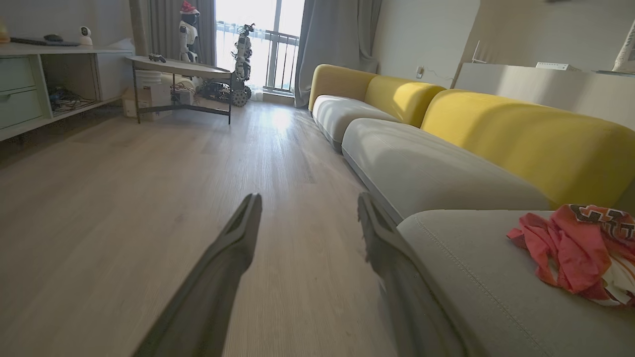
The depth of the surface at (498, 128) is 1.26 m.
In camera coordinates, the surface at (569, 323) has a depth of 0.35 m.
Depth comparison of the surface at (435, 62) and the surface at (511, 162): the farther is the surface at (435, 62).
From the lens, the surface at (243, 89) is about 3.14 m away.
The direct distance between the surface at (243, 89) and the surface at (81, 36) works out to 1.64 m.
